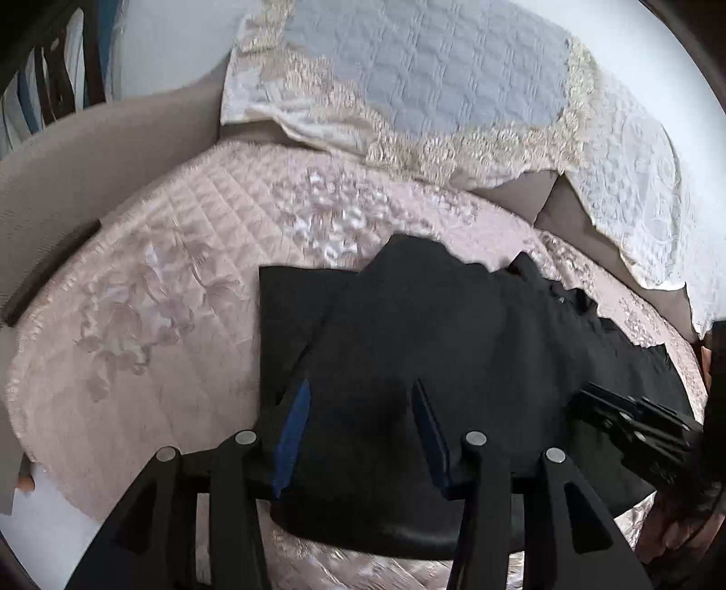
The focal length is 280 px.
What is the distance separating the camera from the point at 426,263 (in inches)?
8.57

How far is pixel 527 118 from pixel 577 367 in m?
0.46

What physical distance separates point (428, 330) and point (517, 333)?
0.275 feet

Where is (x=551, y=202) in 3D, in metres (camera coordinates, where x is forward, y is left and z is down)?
(0.491, -0.444, -0.246)

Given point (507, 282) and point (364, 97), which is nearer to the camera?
point (507, 282)

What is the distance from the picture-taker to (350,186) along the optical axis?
34.8cm

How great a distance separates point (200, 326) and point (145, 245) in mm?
113

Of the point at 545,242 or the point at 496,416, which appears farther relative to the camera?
the point at 545,242

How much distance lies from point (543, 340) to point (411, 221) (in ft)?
0.67

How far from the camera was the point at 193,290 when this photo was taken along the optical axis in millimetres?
171

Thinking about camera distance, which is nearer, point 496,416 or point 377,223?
point 496,416

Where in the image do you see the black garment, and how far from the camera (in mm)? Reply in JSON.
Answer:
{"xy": [453, 326], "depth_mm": 179}

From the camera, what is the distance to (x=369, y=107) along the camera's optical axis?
0.38 meters

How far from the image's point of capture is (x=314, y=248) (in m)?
0.24

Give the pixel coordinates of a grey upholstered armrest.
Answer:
(90, 149)

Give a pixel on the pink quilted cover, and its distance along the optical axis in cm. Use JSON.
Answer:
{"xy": [149, 281], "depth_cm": 16.4}

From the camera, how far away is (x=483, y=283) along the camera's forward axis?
0.720ft

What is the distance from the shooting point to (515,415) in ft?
0.49

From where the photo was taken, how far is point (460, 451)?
0.234ft

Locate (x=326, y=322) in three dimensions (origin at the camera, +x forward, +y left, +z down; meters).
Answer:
(0.162, 0.018, 0.008)
